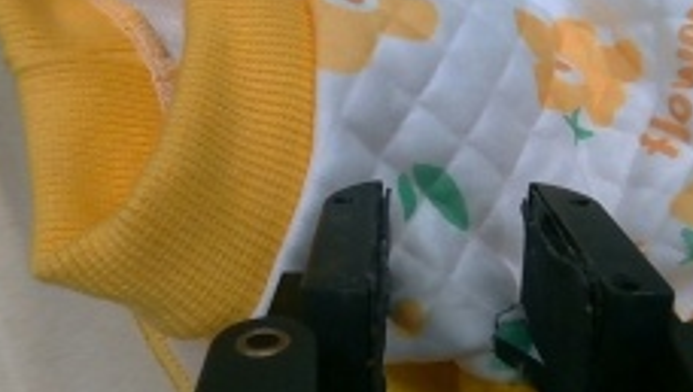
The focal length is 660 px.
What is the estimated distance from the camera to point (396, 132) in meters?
0.091

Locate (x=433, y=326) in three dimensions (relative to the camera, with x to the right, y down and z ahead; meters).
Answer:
(0.012, 0.017, 0.088)

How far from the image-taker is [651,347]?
0.067 meters

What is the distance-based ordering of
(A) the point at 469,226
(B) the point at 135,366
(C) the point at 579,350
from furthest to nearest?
(B) the point at 135,366, (A) the point at 469,226, (C) the point at 579,350

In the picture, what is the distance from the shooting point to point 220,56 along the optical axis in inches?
3.42

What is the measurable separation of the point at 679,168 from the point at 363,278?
2.92 inches

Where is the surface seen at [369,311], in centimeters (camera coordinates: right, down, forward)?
(0.3, 1.2, 6.8)

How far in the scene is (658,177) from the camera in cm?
10.8

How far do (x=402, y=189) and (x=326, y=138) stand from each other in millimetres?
13

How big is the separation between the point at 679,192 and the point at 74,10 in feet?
0.330

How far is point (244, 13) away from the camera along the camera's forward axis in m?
0.091

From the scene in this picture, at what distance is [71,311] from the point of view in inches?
4.86

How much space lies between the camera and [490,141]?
0.095m

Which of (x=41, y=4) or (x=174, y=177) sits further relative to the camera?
(x=41, y=4)

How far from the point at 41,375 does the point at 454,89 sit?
8.6cm

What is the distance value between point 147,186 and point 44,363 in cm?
5.8

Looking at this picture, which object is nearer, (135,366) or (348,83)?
(348,83)

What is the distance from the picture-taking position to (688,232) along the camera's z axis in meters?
0.097

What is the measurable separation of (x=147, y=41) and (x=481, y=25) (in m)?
0.051

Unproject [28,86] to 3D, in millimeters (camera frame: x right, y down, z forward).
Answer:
(-43, -15, 94)

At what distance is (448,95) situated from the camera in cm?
9.7

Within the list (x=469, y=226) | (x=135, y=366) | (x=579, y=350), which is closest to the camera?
(x=579, y=350)
